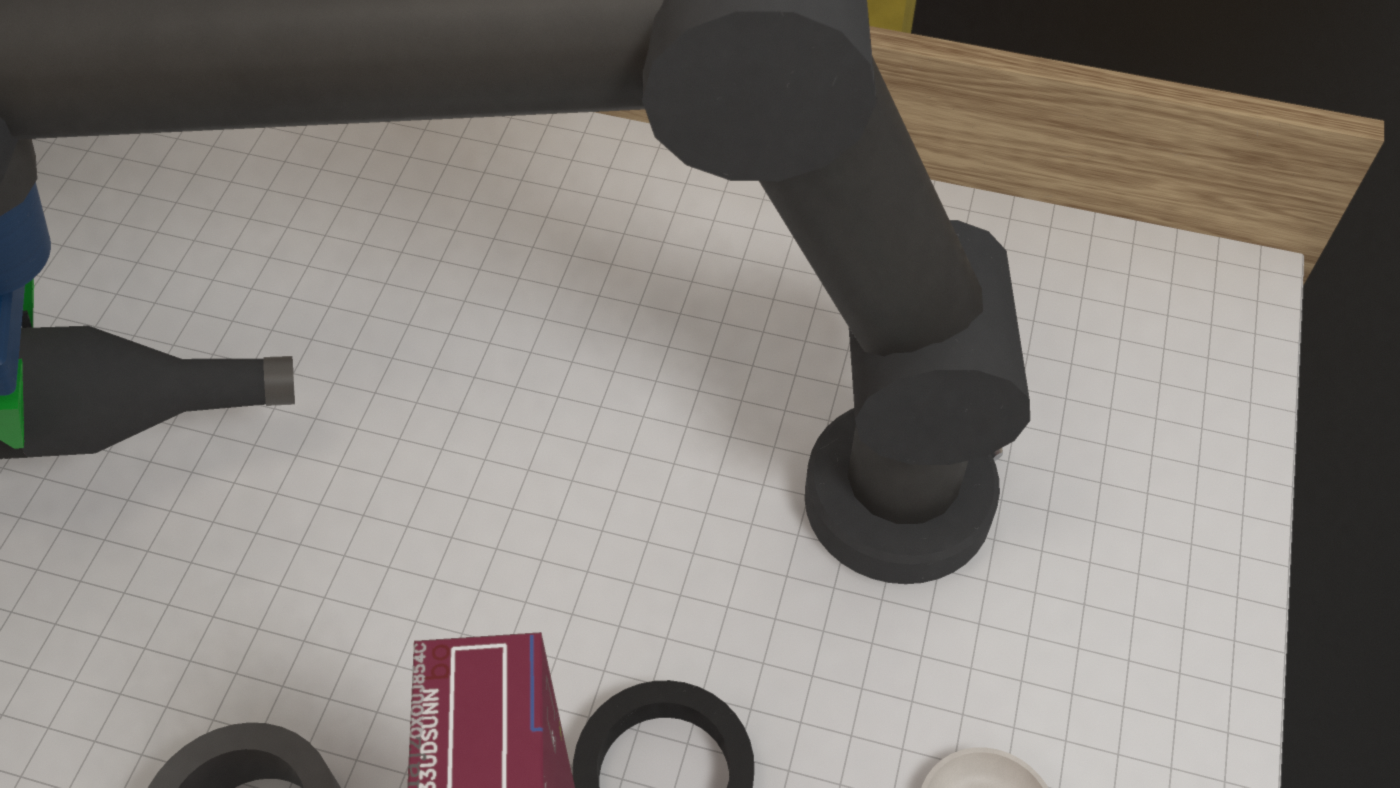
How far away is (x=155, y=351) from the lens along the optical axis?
2.753 ft

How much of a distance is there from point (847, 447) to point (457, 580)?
0.263 m

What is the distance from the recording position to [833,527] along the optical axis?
2.891 ft

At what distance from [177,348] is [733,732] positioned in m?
0.488

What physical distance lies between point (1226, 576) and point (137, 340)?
0.758 m

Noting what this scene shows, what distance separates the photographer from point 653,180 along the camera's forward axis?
3.582 feet

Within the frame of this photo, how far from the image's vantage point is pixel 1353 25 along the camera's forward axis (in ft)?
7.217

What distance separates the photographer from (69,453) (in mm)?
825

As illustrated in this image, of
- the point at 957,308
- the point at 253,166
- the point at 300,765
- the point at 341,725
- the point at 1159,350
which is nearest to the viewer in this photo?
the point at 957,308

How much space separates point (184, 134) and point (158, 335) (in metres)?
0.200

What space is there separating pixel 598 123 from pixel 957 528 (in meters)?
0.458

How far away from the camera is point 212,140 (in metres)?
1.116

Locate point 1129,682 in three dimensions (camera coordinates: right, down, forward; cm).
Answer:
(26.1, 17.5, 85.8)

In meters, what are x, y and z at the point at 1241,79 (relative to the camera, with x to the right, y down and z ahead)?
(0.817, -0.475, 2.131)

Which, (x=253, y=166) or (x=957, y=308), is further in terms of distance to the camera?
(x=253, y=166)

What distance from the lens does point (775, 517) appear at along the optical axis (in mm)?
923

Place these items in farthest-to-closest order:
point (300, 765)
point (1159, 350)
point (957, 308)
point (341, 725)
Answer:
point (1159, 350) → point (341, 725) → point (300, 765) → point (957, 308)

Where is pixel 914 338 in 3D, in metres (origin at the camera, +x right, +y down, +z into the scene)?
(0.110, -0.028, 0.722)

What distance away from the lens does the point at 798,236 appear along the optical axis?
0.674 metres

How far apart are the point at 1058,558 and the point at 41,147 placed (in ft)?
2.728

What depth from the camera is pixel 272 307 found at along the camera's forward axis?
3.350 feet

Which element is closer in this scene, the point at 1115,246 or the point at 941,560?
the point at 941,560

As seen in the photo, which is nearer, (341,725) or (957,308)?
(957,308)
